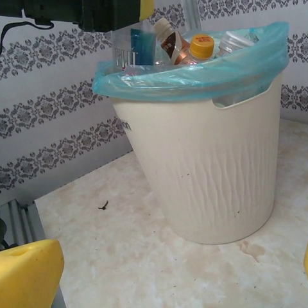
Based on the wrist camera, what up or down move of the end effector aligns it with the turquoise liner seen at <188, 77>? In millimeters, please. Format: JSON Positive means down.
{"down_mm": -33}
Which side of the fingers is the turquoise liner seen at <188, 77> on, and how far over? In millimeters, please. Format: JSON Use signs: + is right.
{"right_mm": 7}
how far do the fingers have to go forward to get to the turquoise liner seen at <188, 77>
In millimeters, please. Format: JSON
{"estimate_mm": 204}
